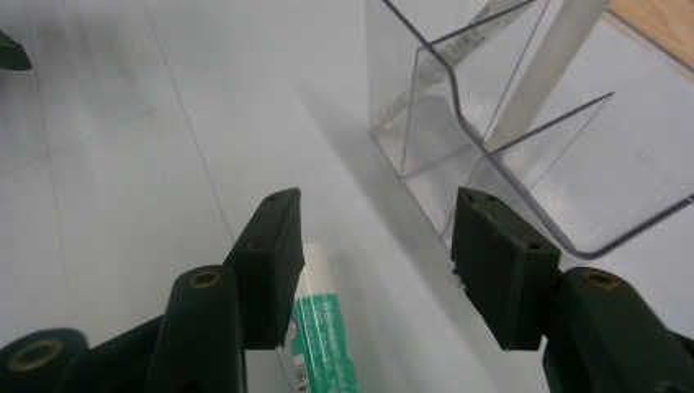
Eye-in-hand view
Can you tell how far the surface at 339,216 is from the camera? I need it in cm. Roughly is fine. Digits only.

20

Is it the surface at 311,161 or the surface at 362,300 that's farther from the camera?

surface at 311,161

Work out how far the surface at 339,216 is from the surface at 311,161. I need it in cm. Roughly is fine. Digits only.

4

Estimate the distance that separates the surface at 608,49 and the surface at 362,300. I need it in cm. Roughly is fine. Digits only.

14

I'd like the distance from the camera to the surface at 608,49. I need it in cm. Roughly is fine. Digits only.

12

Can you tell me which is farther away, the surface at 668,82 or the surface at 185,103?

surface at 185,103

